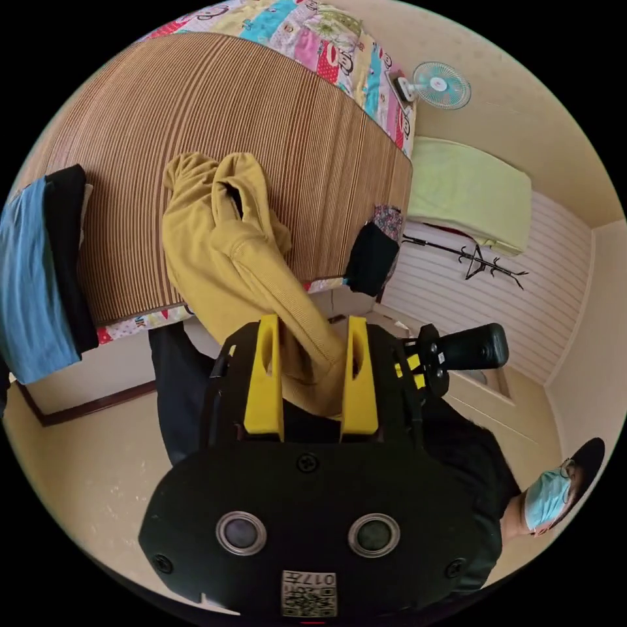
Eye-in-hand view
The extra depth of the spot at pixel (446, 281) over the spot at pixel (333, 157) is 1.81 m.
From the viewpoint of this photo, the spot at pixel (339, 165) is 0.63 m away.
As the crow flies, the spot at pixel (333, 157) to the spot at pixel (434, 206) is 1.96 m.
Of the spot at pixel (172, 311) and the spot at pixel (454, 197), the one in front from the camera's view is the spot at pixel (172, 311).
